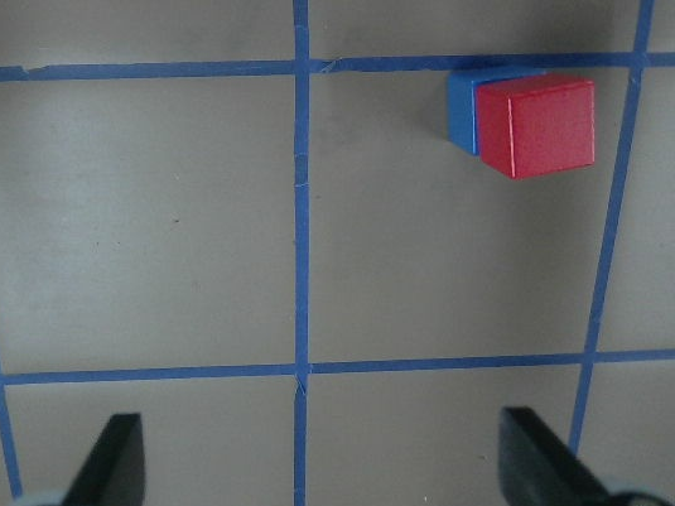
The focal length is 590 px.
jaw alignment to the red block seen at <536, 120>: 5.2 inches right / 3.5 inches up.
the blue block seen at <463, 82> fingertip range: 11.1 inches.
depth at the red block seen at <536, 120>: 12.8 inches.
